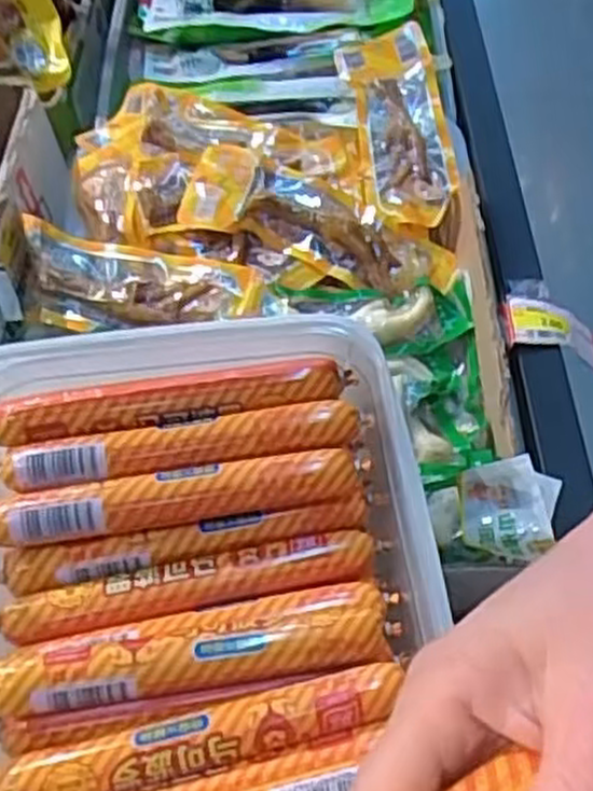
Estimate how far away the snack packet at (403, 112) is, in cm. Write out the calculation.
Edges: (380, 35), (424, 229)
Physical size: about 15.7 cm
Apparent size = sqrt((424 - 380)^2 + (229 - 35)^2) = 199 px
Focal length: about 870 px
Distance = focal length * physical size / apparent size = 870 * 15.7 / 199 = 68.6 cm
